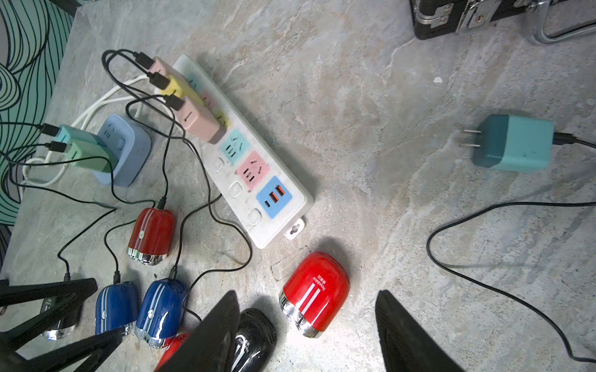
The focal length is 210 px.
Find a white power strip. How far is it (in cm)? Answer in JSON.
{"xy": [268, 198], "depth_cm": 23.7}
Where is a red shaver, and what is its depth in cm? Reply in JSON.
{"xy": [313, 295], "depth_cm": 20.4}
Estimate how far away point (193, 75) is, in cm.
31.0
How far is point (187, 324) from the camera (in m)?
0.28
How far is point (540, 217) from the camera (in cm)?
18.7
